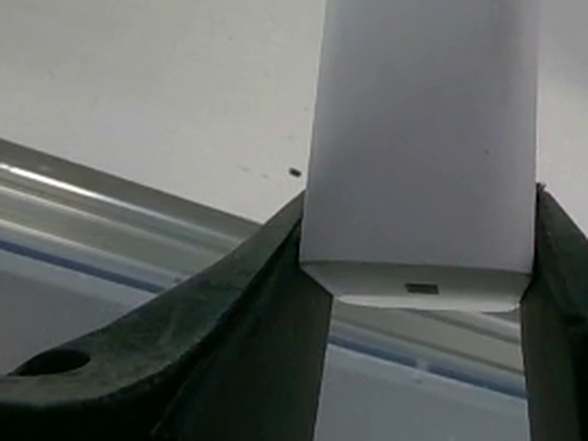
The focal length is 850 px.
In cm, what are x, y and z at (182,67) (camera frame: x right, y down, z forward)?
(-3.3, -4.6, 25.9)

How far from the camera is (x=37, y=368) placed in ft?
0.26

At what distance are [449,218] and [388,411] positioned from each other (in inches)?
14.55

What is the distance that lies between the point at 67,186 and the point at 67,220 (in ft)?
0.09

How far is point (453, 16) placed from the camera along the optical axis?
0.12 meters

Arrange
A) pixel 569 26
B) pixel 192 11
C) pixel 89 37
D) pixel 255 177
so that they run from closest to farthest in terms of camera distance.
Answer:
pixel 569 26 < pixel 192 11 < pixel 89 37 < pixel 255 177

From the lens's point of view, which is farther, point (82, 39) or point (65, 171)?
point (65, 171)

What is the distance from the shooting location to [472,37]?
11.7cm

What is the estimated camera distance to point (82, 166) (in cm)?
32.6

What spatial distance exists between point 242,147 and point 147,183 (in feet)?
0.17

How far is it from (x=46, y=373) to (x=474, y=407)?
15.20 inches

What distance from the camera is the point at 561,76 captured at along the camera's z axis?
0.22m

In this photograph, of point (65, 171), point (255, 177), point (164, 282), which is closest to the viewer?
point (255, 177)

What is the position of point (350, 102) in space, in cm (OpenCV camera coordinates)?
(0.8, -1.7, 12.1)

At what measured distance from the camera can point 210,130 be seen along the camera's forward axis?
11.23 inches

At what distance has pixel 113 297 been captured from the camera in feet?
1.34

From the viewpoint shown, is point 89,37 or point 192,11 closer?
point 192,11

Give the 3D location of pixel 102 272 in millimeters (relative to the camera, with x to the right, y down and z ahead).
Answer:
(-80, 21, 391)

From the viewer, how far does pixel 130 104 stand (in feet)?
0.93

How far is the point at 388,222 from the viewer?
118mm

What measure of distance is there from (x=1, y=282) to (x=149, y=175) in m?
0.14

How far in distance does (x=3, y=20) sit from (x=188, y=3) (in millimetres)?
61

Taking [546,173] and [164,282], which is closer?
[546,173]
